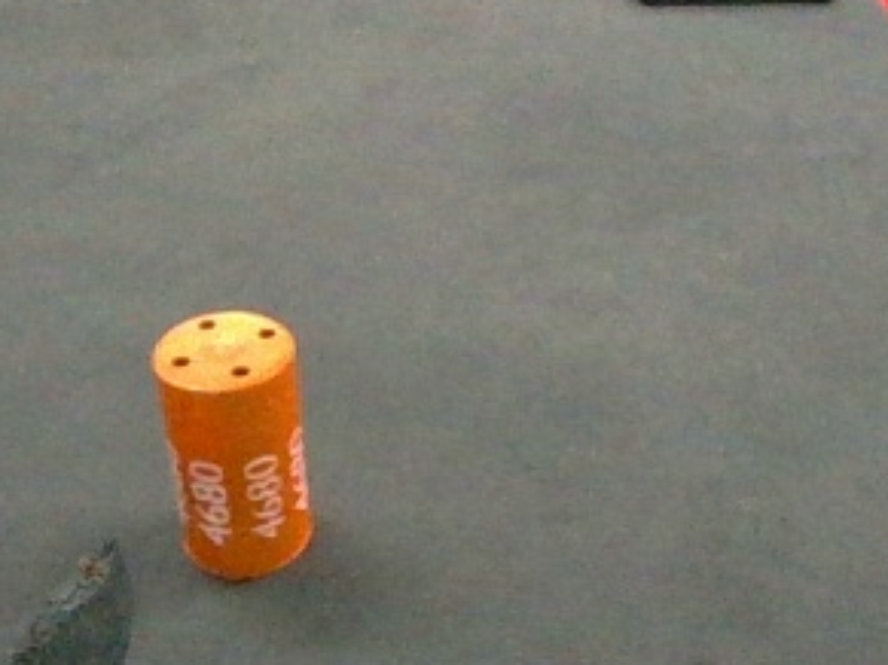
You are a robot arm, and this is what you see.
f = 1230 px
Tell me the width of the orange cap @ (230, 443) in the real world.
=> I'd estimate 4.3 centimetres.
